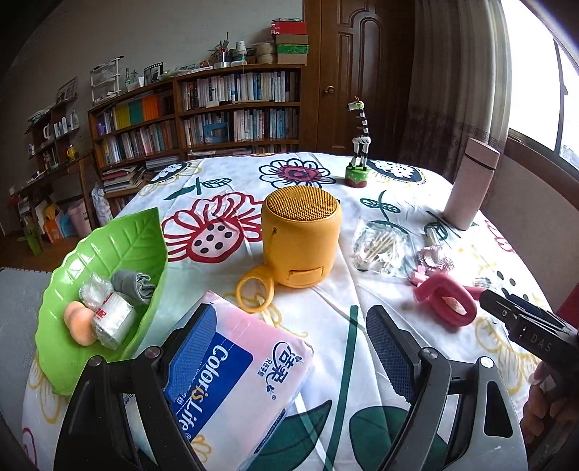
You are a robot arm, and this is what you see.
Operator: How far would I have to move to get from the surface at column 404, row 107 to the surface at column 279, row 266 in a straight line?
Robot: 175.6 cm
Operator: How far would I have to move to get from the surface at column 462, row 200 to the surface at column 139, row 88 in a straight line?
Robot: 176.0 cm
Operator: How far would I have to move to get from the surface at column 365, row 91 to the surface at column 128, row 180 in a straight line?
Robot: 188.8 cm
